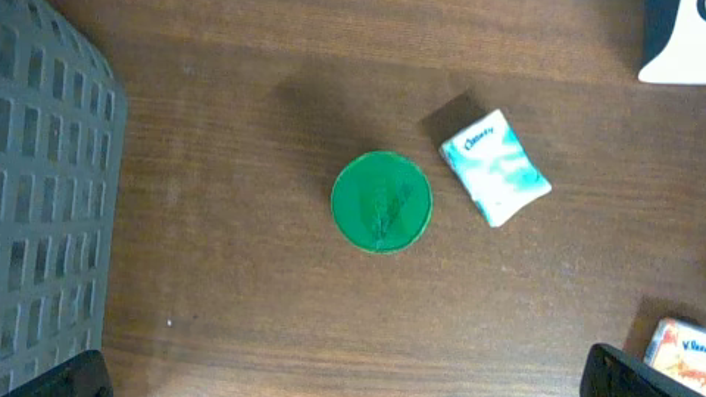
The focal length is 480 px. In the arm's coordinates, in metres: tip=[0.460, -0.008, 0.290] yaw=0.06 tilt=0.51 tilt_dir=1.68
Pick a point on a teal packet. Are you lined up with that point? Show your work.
Teal packet: pixel (484, 153)
Going straight down, the gripper lands at: (359, 264)
Offset right in the picture ≈ 0.094 m
Offset up in the picture ≈ 0.086 m
Picture right, in the arm's axes = (cos(yaw), sin(yaw)) = (cos(0.06), sin(0.06)) = (0.998, 0.060)
Picture up, in the arm's axes = (-sin(yaw), cos(yaw)) = (-0.060, 0.998)
Move = offset right · picture right + offset up · picture up = 0.094 · (0.998, 0.060) + 0.086 · (-0.060, 0.998) = (0.089, 0.091) m
Target = tip + move = (0.460, -0.008) + (0.089, 0.091) = (0.549, 0.083) m
Length of the move = √(0.089² + 0.091²) = 0.127 m
Lined up (within 0.02 m)? 0.127 ≥ 0.02, so no
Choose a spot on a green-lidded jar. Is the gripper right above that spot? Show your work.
Green-lidded jar: pixel (383, 197)
Going straight down, the gripper lands at: (359, 264)
Offset right in the picture ≈ 0.016 m
Offset up in the picture ≈ 0.049 m
Picture right, in the arm's axes = (cos(yaw), sin(yaw)) = (cos(0.06), sin(0.06)) = (0.998, 0.060)
Picture up, in the arm's axes = (-sin(yaw), cos(yaw)) = (-0.060, 0.998)
Move = offset right · picture right + offset up · picture up = 0.016 · (0.998, 0.060) + 0.049 · (-0.060, 0.998) = (0.013, 0.050) m
Target = tip + move = (0.460, -0.008) + (0.013, 0.050) = (0.473, 0.042) m
Length of the move = √(0.013² + 0.050²) = 0.052 m
Lined up (within 0.02 m)? 0.052 ≥ 0.02, so no
